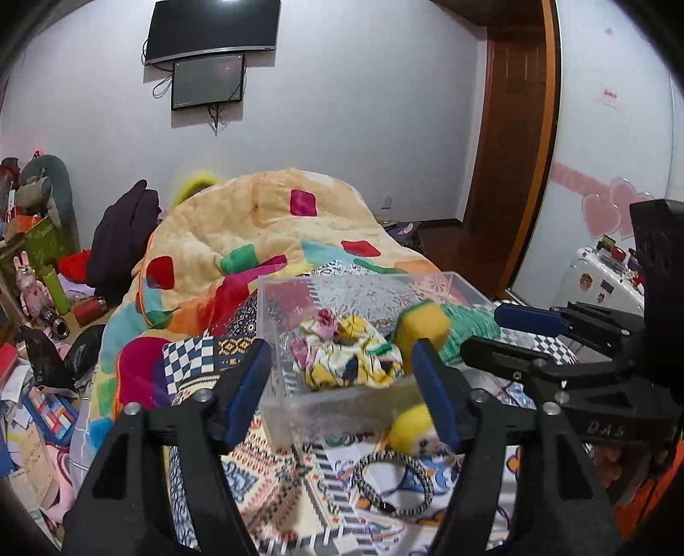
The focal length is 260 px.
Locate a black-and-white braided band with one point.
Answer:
(391, 483)

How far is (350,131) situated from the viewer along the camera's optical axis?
4.970 ft

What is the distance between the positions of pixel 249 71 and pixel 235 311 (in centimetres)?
139.7

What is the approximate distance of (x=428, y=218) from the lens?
2211mm

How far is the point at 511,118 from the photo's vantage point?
1476mm

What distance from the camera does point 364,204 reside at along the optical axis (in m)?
0.915

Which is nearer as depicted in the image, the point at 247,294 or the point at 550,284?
the point at 247,294

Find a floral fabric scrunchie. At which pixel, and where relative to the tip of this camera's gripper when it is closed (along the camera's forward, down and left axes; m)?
(342, 355), offset (0.041, 0.019, 0.000)

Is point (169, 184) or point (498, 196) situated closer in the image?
point (169, 184)

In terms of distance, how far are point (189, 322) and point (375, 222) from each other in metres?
0.658

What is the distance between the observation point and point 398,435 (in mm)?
169

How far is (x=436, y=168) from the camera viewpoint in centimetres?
195.0

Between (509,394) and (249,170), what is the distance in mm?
1574

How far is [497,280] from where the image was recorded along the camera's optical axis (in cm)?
166.3

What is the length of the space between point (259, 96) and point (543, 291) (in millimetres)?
1874

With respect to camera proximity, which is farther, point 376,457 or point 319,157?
point 319,157

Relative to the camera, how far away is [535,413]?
0.203 feet

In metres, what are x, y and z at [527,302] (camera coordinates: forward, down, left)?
(1.197, 0.145, -1.026)

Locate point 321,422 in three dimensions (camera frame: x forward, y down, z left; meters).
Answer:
(0.166, 0.104, 0.015)
